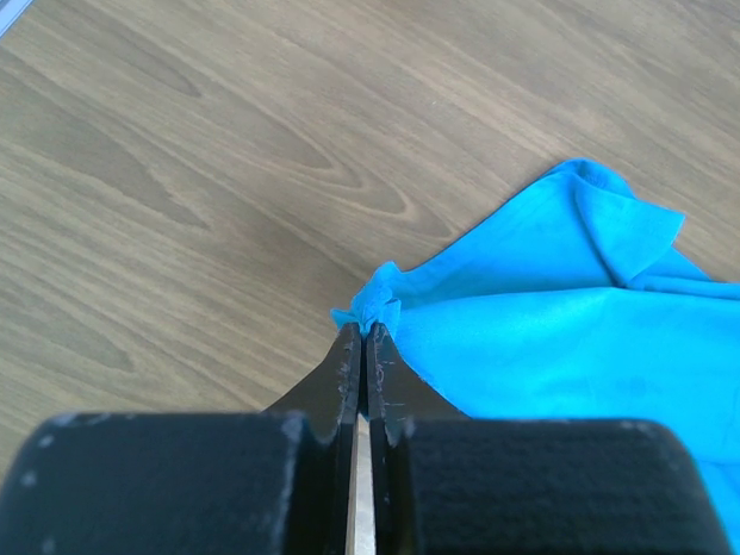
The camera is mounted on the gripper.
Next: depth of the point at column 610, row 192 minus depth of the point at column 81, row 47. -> About 0.046 metres.
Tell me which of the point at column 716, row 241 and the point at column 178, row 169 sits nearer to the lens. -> The point at column 178, row 169.
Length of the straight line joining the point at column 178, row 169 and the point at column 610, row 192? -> About 0.296 metres.
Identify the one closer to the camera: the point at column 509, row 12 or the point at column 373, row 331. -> The point at column 373, row 331.
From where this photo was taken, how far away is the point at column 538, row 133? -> About 0.341 metres.
